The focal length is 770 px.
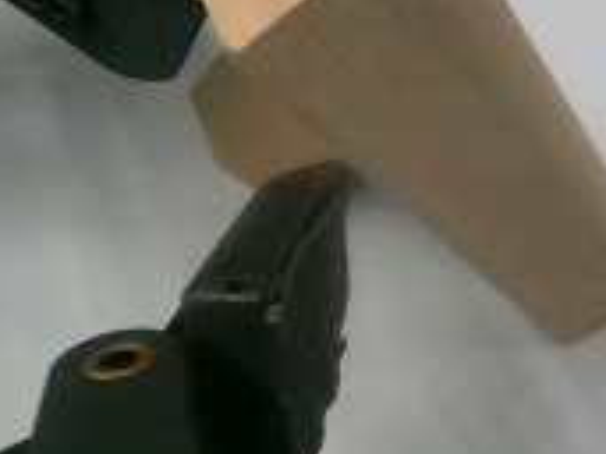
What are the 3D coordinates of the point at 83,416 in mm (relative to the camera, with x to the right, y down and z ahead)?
(-17, 15, 66)

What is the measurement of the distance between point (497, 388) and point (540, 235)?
51 millimetres

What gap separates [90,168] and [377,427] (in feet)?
0.40

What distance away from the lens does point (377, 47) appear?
0.299 ft

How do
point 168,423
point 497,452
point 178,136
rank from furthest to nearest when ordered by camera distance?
1. point 178,136
2. point 497,452
3. point 168,423

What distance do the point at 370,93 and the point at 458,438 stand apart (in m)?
0.10

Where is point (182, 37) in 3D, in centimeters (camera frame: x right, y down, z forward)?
(-2.2, -3.7, 15.4)

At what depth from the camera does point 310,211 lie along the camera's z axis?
0.294ft

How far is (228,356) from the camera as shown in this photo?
0.244ft

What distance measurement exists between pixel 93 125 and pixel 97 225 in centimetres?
4.0

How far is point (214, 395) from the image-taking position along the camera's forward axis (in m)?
0.08

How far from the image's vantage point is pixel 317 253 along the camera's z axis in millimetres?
86

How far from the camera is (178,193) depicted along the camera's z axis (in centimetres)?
22.8

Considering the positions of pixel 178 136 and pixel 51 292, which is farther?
pixel 178 136

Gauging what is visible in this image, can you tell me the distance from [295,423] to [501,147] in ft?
0.18

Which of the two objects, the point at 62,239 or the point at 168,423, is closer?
the point at 168,423

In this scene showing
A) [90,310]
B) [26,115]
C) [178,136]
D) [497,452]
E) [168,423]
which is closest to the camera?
[168,423]

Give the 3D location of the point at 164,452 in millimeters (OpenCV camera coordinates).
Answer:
(-10, 17, 61)

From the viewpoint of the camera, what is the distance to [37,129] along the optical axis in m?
0.26

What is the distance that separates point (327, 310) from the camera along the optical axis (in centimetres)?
8.9

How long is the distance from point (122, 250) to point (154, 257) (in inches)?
0.40

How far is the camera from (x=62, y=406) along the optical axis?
0.07 m
